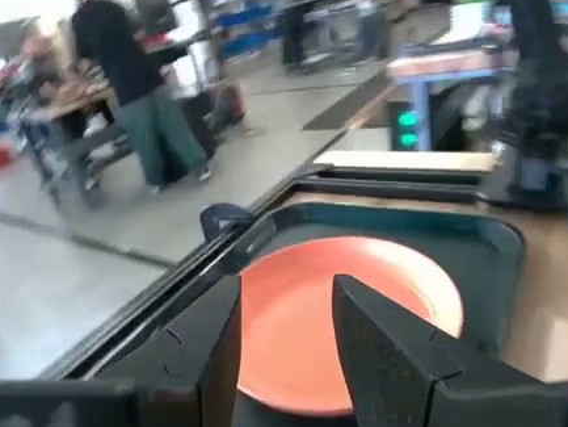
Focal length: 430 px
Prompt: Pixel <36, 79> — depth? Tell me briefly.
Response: Looks like 3.58 m.

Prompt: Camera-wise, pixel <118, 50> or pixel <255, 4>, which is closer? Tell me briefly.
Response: Pixel <118, 50>.

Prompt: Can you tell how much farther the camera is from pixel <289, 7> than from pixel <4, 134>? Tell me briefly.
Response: Just about 0.98 m.

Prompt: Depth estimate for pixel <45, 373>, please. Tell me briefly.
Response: Somewhere near 0.45 m.

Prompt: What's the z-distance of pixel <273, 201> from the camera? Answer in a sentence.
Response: The camera is 0.73 m from pixel <273, 201>.

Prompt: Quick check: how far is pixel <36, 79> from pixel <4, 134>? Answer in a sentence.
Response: It's about 1.26 m.

